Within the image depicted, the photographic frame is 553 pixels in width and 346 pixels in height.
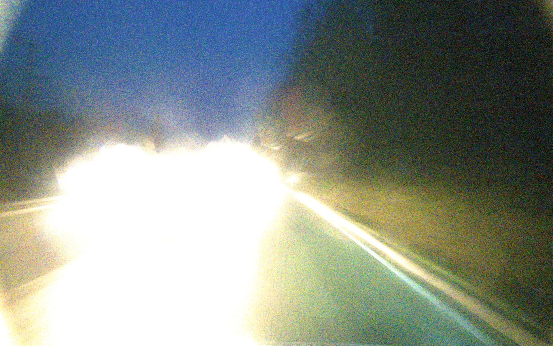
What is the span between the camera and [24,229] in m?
18.5

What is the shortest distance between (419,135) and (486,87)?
5.44 meters

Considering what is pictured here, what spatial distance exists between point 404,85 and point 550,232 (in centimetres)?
1673

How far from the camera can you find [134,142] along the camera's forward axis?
1151 centimetres

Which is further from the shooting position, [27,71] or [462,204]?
[27,71]

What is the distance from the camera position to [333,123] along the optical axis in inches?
1799

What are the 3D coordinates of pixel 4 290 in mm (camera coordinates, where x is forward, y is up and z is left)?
(5930, -1457, 3524)

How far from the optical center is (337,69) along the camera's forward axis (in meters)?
28.9

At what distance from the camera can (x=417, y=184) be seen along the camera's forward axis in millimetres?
17402

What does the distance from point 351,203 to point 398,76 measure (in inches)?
371

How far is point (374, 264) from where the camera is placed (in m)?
7.92

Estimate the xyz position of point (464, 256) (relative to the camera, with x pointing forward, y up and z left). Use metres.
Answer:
(8.57, -1.52, -3.39)

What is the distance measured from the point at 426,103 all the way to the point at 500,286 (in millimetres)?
16961

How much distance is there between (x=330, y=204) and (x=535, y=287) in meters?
15.3

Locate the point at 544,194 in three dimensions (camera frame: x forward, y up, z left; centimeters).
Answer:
(1027, -51, -583)

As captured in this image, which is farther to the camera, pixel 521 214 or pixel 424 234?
pixel 424 234

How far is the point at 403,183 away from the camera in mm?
19438

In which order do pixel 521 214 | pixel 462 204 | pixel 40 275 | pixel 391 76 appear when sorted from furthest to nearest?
pixel 391 76, pixel 462 204, pixel 521 214, pixel 40 275

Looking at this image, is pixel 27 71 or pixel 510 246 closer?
pixel 510 246

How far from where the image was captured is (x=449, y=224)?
11235mm

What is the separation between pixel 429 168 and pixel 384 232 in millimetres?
9354

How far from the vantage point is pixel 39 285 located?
6.12 m

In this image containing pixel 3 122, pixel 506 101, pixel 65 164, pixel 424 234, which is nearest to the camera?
pixel 424 234
